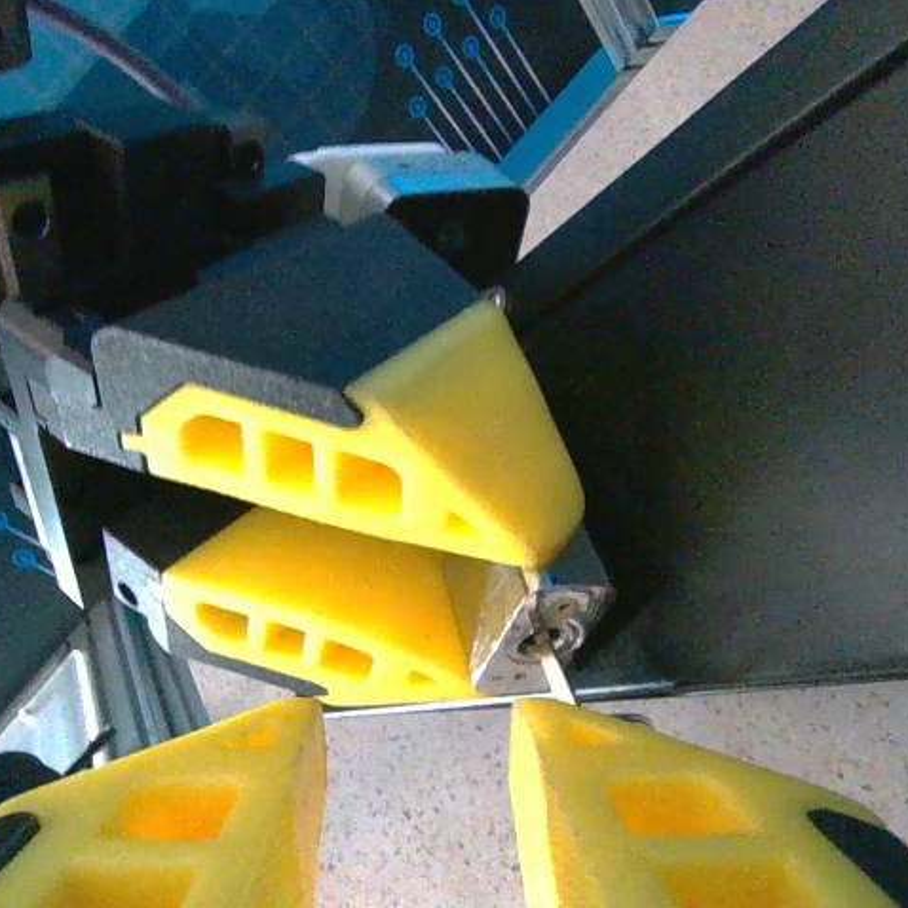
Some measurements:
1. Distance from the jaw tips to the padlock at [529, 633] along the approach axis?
0.022 m
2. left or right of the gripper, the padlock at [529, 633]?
right
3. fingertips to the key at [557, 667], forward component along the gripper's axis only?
0.022 m
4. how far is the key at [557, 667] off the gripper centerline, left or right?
0.022 m to the right
